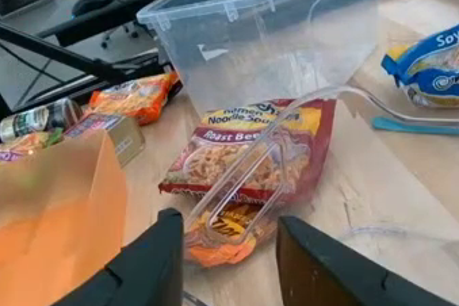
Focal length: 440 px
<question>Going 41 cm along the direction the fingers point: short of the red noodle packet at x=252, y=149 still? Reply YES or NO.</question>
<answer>NO</answer>
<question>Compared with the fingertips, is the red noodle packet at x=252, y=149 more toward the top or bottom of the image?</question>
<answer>Top</answer>
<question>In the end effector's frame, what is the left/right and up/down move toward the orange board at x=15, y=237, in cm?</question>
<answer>Left 19.9 cm; down 18.9 cm</answer>
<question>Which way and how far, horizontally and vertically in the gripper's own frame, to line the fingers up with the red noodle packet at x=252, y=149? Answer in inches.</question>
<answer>Right 1.6 in; down 2.7 in</answer>
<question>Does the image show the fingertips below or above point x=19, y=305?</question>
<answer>Above</answer>
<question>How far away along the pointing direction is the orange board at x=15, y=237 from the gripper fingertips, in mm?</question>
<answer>313 mm</answer>
